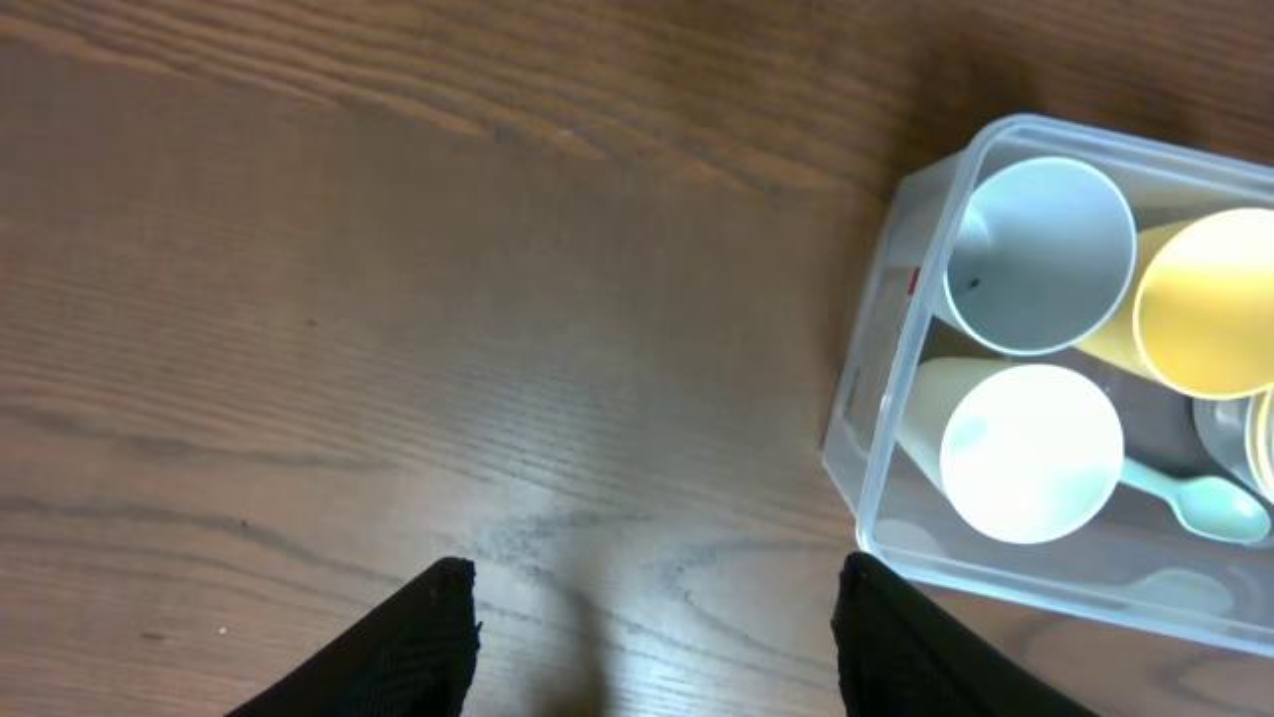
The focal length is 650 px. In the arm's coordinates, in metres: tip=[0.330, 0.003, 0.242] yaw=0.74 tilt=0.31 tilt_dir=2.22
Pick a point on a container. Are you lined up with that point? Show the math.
Container: pixel (1197, 604)
Where the gripper would land: (625, 354)
Offset right in the picture ≈ 0.258 m
Offset up in the picture ≈ -0.100 m
Picture right, in the arm's axes = (cos(yaw), sin(yaw)) = (cos(0.74), sin(0.74)) = (0.738, 0.674)
Picture up, in the arm's axes = (-sin(yaw), cos(yaw)) = (-0.674, 0.738)
Move = offset right × picture right + offset up × picture up = 0.258 × (0.738, 0.674) + (-0.100) × (-0.674, 0.738) = (0.258, 0.100) m
Target = tip + move = (0.330, 0.003) + (0.258, 0.100) = (0.588, 0.103) m
Distance to move = √(0.258² + 0.100²) = 0.277 m
Lined up (within 0.02 m)? 0.277 ≥ 0.02, so no
